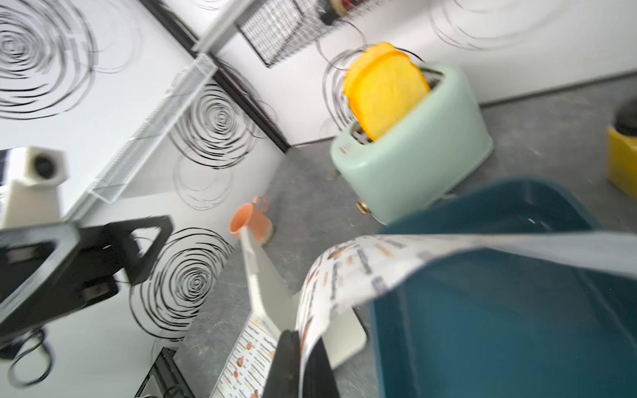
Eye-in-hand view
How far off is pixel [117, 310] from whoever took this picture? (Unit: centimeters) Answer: That's 66.8 cm.
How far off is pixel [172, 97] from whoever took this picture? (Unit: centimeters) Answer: That's 69.7 cm.
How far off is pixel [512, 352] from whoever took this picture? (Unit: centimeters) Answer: That's 31.6 cm.
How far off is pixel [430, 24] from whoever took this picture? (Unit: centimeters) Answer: That's 50.5 cm.
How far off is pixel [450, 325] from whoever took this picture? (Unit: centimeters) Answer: That's 36.4 cm.
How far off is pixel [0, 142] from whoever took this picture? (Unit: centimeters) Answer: That's 51.0 cm.
